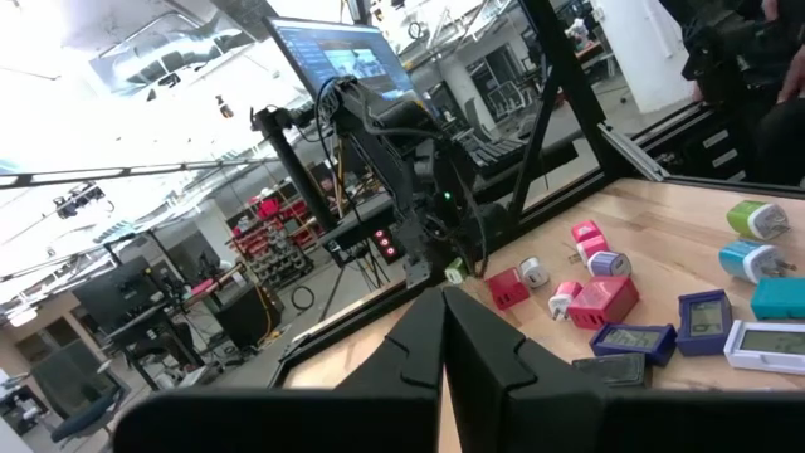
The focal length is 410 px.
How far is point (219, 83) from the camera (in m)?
4.695
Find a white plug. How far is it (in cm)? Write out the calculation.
Pixel: (535, 276)
Opposite edges: (523, 261), (542, 285)
Size in pixels = sqrt((542 - 523)^2 + (285 - 261)^2) = 31 px
Physical size: about 4.0 cm
Distance from the camera = focal length * physical size / size in pixels = 410 * 4.0 / 31 = 52.9 cm
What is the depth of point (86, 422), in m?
3.520
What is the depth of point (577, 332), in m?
0.421
